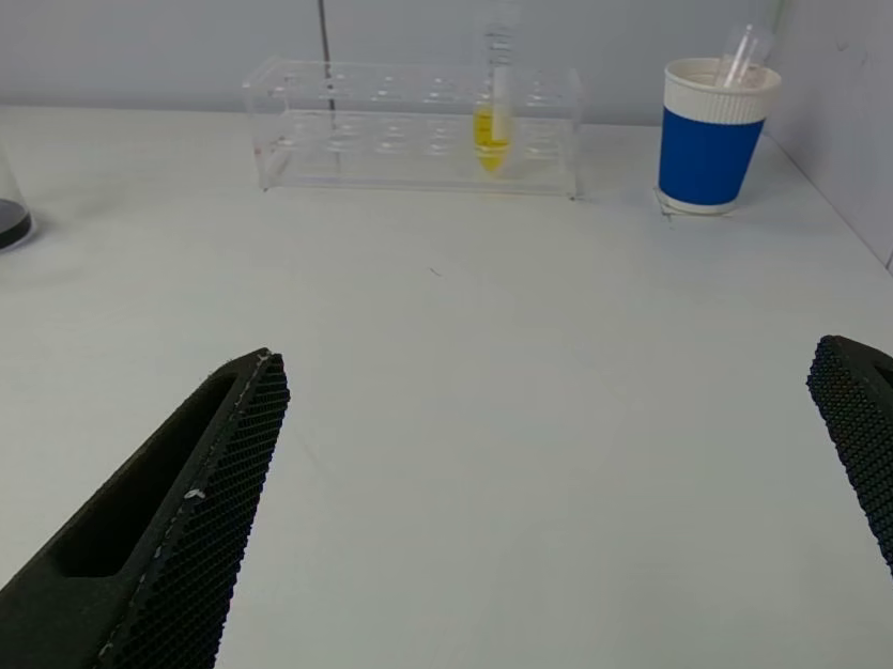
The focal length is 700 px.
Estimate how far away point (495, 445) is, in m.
0.313
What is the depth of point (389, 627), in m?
0.241
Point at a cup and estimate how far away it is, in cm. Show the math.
Location: (716, 115)
Edges: (714, 212), (722, 86)
Span in the image = √((722 − 714)² + (212 − 86)²) = 126 px
Actual span ≈ 8.8 cm
Distance from the camera = focal length × actual span ÷ span in the image = 700 × 8.8 ÷ 126 = 48.9 cm
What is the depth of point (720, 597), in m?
0.254
